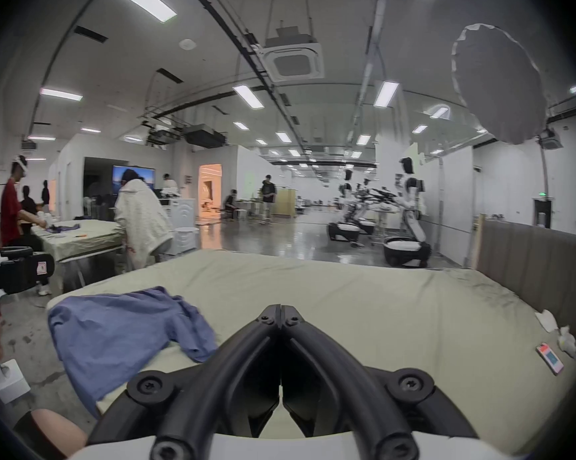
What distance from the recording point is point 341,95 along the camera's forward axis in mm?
6071

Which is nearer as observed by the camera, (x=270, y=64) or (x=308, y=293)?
(x=308, y=293)

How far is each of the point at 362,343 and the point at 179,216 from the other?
2820 millimetres

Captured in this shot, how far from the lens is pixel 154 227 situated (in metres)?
1.14

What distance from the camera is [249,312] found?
0.56m

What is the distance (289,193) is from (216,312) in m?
7.64

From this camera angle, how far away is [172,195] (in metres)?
2.57

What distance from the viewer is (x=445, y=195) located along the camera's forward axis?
257.0 cm

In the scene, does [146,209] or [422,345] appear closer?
[422,345]

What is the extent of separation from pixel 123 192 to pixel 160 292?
3.662ft

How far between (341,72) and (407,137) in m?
3.08

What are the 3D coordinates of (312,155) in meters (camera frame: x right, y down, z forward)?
(1.197, -3.562, 8.624)

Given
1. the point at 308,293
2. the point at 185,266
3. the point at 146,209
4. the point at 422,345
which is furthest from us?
the point at 146,209

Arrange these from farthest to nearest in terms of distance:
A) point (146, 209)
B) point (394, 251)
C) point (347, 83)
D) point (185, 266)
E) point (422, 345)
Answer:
point (347, 83)
point (394, 251)
point (146, 209)
point (185, 266)
point (422, 345)

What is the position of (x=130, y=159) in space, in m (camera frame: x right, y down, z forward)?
(-5.768, -2.615, 5.024)

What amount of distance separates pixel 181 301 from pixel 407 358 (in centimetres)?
67.3

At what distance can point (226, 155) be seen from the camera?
719.4 cm

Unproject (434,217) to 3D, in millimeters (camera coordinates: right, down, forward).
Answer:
(2838, -238, 2978)

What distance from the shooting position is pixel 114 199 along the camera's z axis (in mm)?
3429

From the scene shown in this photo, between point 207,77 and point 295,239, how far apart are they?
233.15 inches

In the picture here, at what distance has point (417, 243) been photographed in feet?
7.62

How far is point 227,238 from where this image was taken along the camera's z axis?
4199 millimetres
